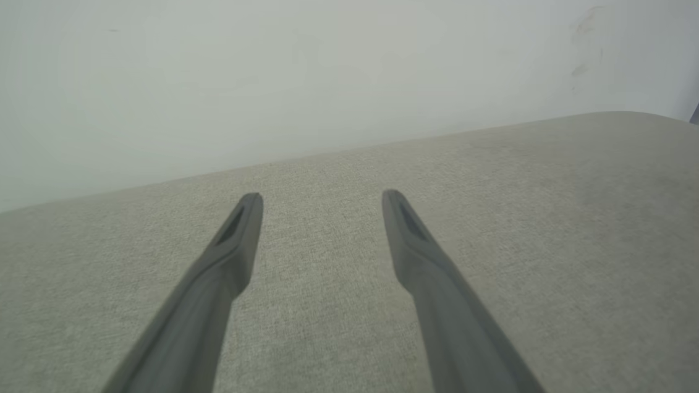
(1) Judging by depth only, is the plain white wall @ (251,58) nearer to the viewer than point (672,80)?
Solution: yes
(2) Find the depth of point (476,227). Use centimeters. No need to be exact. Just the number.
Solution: 24
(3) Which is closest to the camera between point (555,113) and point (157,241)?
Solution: point (157,241)
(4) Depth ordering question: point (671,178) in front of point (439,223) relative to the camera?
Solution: no
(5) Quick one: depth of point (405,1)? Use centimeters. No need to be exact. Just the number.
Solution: 47
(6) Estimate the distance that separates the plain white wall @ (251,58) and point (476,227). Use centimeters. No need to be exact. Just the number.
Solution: 41
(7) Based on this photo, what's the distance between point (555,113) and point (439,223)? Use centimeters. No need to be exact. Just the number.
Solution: 62
